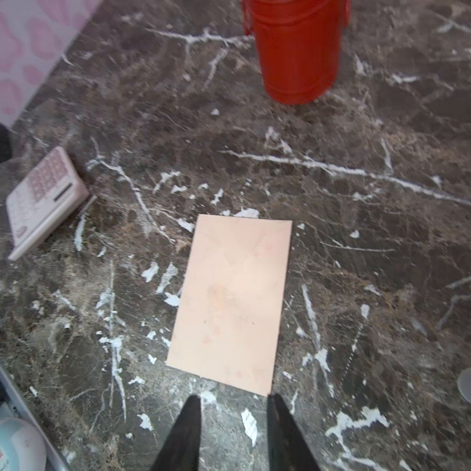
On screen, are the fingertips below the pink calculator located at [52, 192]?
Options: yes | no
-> yes
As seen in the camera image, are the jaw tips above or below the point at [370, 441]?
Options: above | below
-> above
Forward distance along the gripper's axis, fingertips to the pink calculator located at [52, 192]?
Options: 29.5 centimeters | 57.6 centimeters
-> 29.5 centimeters
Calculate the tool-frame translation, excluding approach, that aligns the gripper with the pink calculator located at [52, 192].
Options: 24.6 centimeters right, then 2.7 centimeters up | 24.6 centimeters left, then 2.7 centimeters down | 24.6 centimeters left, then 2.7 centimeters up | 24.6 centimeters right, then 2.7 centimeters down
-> 24.6 centimeters left, then 2.7 centimeters down
